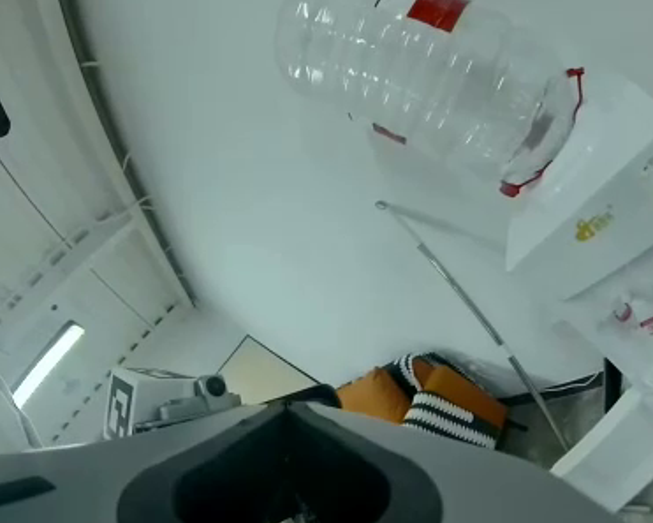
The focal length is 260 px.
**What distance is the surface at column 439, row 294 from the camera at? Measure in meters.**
Approximately 0.92 m.

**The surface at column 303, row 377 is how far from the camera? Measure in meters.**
Somewhere near 2.84 m.

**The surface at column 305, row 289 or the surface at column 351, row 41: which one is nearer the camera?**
The surface at column 351, row 41 is closest.

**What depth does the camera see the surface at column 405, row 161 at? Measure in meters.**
Close to 0.66 m.

